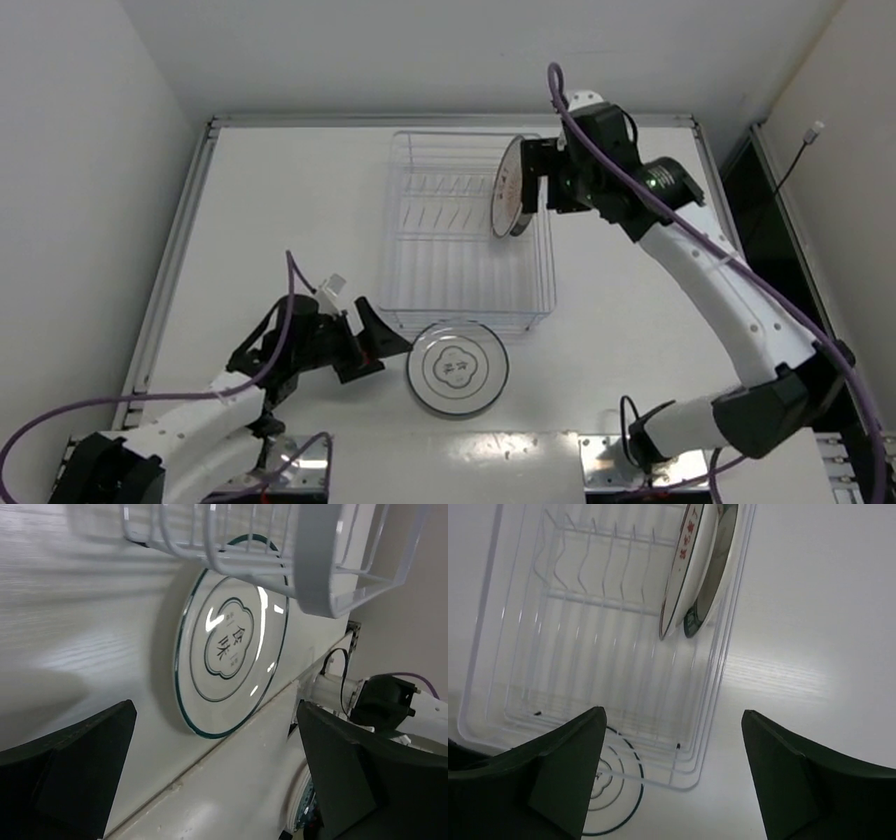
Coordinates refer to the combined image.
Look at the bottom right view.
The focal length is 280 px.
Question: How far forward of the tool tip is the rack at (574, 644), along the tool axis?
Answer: 24.5 centimetres

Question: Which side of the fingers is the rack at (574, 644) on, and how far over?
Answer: 15.9 centimetres left

